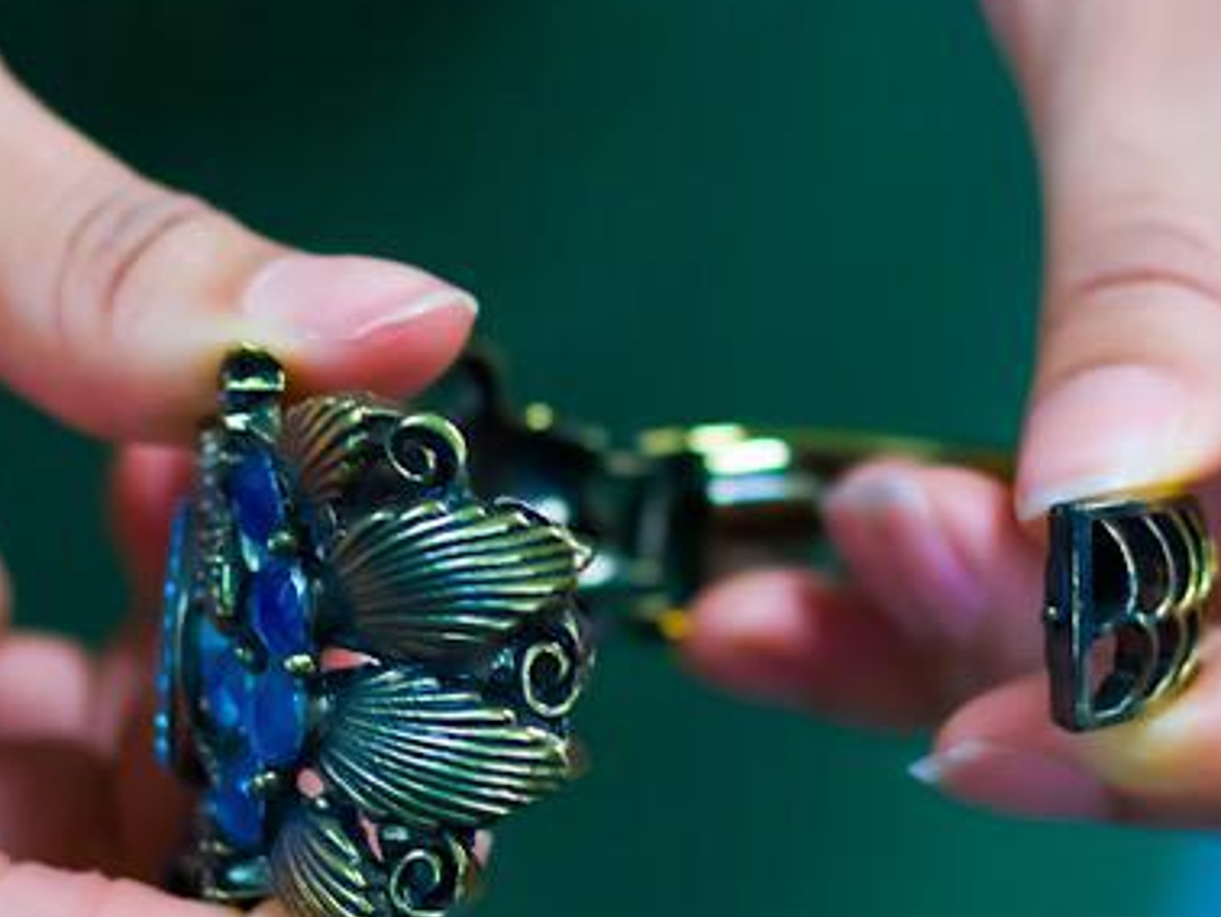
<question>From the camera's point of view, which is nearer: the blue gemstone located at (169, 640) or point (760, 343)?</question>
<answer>the blue gemstone located at (169, 640)</answer>
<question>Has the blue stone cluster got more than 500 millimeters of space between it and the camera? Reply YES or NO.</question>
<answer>NO</answer>
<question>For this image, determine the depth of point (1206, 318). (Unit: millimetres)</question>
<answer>378 millimeters</answer>
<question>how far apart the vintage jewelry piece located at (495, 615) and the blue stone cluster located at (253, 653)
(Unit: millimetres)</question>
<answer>28 millimeters</answer>
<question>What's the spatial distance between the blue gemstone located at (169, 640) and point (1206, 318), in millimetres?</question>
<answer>98 millimeters</answer>
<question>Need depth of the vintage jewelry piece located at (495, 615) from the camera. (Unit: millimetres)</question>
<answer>337 millimeters</answer>
